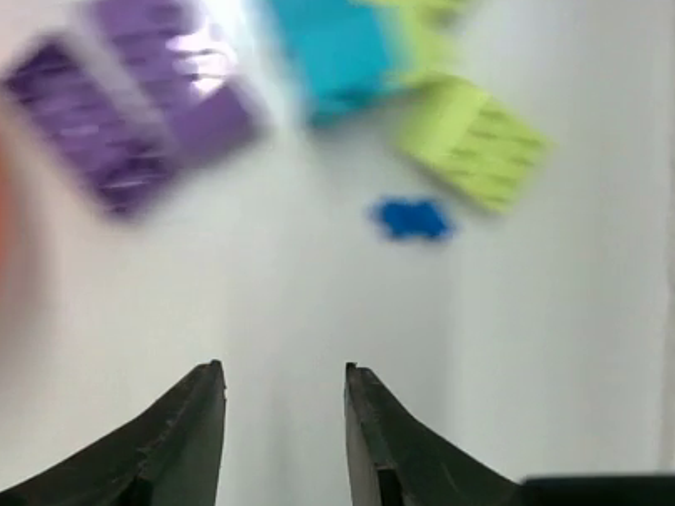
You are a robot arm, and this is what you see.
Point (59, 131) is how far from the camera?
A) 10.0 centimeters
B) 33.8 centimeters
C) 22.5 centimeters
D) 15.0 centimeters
C
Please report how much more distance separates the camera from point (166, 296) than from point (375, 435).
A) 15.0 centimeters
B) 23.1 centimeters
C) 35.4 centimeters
A
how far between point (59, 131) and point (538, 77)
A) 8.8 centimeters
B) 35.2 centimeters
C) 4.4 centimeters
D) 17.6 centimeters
D
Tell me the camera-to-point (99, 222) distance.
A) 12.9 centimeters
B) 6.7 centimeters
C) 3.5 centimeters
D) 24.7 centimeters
D
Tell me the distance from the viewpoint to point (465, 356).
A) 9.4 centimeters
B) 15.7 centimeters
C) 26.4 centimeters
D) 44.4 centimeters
C
